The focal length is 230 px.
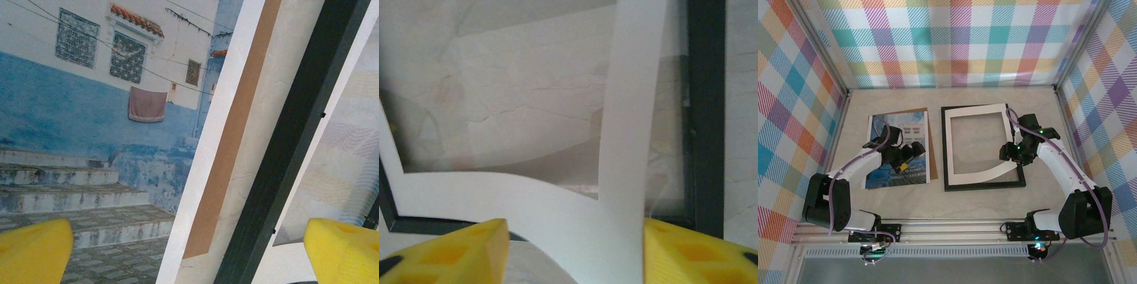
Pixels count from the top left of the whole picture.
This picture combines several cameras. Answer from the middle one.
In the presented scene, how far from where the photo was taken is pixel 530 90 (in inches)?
8.05

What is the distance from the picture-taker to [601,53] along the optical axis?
7.12 inches

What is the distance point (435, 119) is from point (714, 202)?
0.869 ft

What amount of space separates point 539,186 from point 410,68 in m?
0.178

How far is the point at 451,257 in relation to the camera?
70 mm

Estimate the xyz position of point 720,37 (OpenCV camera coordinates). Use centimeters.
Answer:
(9.7, -6.6, 14.4)

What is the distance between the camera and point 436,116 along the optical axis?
0.786 ft

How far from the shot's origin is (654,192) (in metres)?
0.197

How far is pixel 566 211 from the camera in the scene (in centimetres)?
19.7

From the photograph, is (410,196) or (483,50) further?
(410,196)

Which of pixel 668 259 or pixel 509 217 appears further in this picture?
pixel 509 217

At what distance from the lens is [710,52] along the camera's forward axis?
14.8cm

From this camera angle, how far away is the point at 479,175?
0.761 ft

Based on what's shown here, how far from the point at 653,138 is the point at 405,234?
32.7 cm

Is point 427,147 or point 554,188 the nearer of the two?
point 554,188

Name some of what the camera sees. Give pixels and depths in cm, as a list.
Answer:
- white mat (634,118): 18.3 cm

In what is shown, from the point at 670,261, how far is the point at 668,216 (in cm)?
14.8

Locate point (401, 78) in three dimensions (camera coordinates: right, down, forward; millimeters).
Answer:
(-171, -66, 240)
